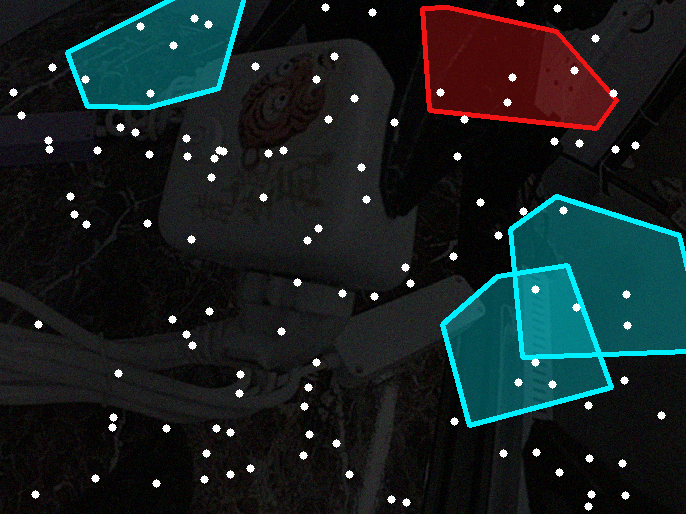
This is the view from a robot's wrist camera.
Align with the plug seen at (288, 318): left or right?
Left.

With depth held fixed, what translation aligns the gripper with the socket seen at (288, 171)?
1.9 centimetres left, then 5.6 centimetres up.

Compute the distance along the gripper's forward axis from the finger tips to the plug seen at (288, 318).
3.2 centimetres.

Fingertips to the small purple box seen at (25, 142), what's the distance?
44.8 centimetres.

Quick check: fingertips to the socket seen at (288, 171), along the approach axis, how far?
3.2 centimetres.

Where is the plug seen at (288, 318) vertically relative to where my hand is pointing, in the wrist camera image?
1.6 centimetres up.

